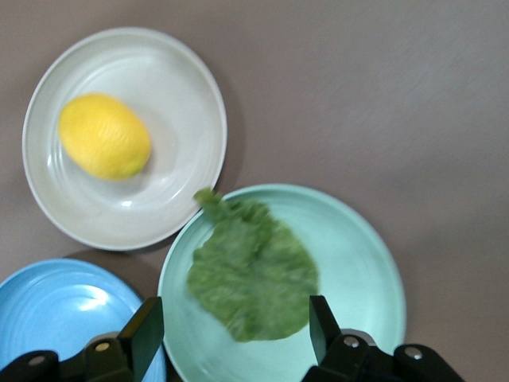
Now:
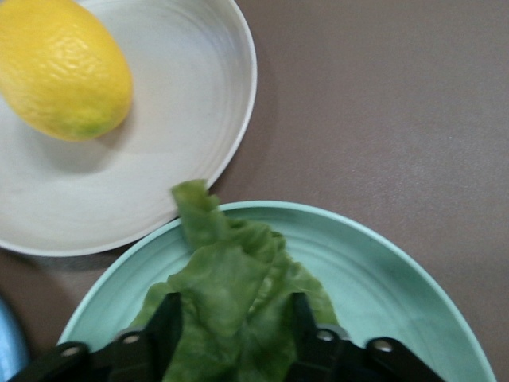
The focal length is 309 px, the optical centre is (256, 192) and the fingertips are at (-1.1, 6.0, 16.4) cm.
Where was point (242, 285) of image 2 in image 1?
[246, 238]
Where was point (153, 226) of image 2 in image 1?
[188, 217]
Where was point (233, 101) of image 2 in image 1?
[213, 122]
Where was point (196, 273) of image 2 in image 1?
[218, 237]
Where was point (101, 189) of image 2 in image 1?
[148, 200]
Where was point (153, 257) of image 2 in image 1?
[193, 234]
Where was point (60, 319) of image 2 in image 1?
[151, 280]
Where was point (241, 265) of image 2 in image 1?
[242, 228]
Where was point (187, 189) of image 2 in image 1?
[202, 194]
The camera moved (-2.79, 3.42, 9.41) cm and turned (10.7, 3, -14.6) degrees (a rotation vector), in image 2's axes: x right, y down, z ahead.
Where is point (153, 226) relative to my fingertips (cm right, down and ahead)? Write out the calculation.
In image 1: (188, 217)
Lens distortion: small
With the camera's turn undone = (188, 217) rotated by (-10.7, -3, 14.6) degrees = (157, 256)
Shift in y = 256 - 226 = 30 px
Pixels from centre = 256 - 192 = 64 px
Depth = (focal length * move down - pixels from centre * move ahead) / shift = (309 * 3.42 - 64 * 9.41) / 30 = (1056.78 - 602.24) / 30 = 454.54 / 30 = 15.2 cm
Right of the camera = (x - centre x) * depth / focal length = (153 - 256) * 15.2 / 309 = -5.1 cm
Down from the camera = (y - centre y) * depth / focal length = (226 - 192) * 15.2 / 309 = 1.7 cm
From the fingertips = (right, down, depth) - fingertips = (-5.1, 1.7, 15.2) - (-1.1, 6.0, 16.4) = (-4.0, -4.3, -1.2) cm
Would the fingertips close on that exact spot? no
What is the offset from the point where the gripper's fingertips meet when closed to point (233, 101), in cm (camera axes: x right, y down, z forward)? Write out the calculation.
In image 1: (213, 122)
Lens distortion: small
With the camera's turn undone = (213, 122) rotated by (-10.7, -3, 14.6) degrees = (209, 170)
Shift in y = 170 - 101 = 69 px
Pixels from centre = 170 - 192 = -22 px
Depth = (focal length * move down - pixels from centre * move ahead) / shift = (309 * 3.42 - (-22) * 9.41) / 69 = (1056.78 - (-207.02)) / 69 = 1263.8 / 69 = 18.3 cm
Right of the camera = (x - centre x) * depth / focal length = (233 - 256) * 18.3 / 309 = -1.4 cm
Down from the camera = (y - centre y) * depth / focal length = (101 - 192) * 18.3 / 309 = -5.4 cm
From the fingertips = (right, down, depth) - fingertips = (-1.4, -5.4, 18.3) - (-1.1, 6.0, 16.4) = (-0.3, -11.4, 1.9) cm
Would the fingertips close on that exact spot? no
